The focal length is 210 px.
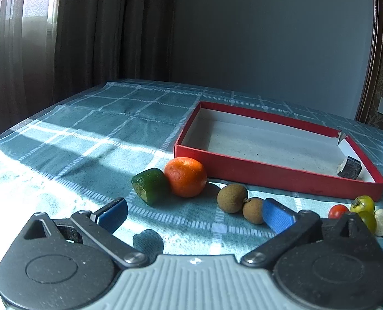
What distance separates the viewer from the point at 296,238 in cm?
7.0

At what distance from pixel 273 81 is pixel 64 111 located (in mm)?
1118

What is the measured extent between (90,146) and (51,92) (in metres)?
0.593

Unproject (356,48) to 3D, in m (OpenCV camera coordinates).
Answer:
(0.931, -0.602, 0.756)

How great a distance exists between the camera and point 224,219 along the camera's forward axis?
184 millimetres

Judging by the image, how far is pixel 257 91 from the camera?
3.863 ft

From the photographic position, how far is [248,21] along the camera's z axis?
1.000 meters

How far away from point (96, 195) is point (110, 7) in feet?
2.824

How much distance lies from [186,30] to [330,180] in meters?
1.300

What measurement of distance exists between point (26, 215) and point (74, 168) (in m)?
0.087

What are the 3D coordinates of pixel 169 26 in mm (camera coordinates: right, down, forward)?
(-149, -848, 1159)

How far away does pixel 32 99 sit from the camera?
0.599 meters

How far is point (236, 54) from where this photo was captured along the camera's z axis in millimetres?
1124

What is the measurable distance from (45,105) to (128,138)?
633 millimetres

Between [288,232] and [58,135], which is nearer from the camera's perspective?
[288,232]

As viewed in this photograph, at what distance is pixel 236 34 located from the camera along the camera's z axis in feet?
3.498

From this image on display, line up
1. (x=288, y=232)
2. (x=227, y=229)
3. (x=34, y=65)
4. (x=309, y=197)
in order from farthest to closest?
(x=34, y=65) → (x=309, y=197) → (x=227, y=229) → (x=288, y=232)

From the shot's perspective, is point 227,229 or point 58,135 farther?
point 58,135

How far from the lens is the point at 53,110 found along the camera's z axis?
1.231ft

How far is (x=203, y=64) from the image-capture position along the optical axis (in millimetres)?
1239

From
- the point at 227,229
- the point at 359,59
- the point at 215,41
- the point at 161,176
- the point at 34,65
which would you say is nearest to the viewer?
the point at 227,229

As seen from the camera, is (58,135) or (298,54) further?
(298,54)

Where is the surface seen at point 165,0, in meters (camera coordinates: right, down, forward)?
(-0.171, -0.995, 1.045)
